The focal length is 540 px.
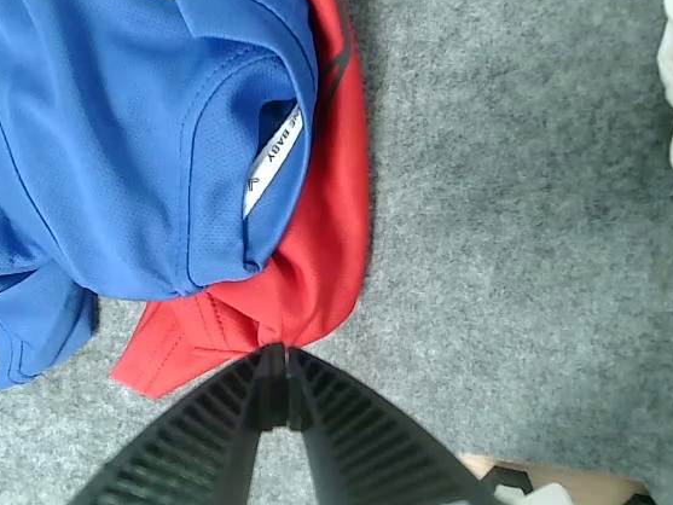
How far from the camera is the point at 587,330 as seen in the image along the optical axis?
215mm

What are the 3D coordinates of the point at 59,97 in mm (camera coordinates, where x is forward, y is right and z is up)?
(173, -88, 49)

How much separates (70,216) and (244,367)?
0.11 meters

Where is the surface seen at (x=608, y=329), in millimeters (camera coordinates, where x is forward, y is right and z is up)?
(214, 105, -30)

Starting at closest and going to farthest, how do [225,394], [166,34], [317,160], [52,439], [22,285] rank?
1. [225,394]
2. [166,34]
3. [317,160]
4. [22,285]
5. [52,439]

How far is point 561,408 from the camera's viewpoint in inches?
8.64

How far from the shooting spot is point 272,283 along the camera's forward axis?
0.19 meters

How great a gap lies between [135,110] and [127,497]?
13.2cm

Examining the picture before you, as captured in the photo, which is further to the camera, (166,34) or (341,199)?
(341,199)

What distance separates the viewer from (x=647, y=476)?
0.22 metres

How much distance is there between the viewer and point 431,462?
0.297 feet

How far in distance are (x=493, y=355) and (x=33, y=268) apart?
0.20m

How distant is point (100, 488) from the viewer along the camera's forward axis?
0.09m

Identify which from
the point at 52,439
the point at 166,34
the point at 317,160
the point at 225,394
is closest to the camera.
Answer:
the point at 225,394

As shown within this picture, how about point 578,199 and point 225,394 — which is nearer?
point 225,394

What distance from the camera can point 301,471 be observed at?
242 mm

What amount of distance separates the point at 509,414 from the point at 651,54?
5.69 inches

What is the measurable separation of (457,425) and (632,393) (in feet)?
0.22

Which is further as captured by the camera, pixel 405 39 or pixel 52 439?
pixel 52 439

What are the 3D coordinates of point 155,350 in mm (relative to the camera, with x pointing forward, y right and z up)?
(237, -80, -43)

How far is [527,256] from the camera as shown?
0.706 feet

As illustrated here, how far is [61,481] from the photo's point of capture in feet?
0.85

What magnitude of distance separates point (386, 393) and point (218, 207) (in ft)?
0.35
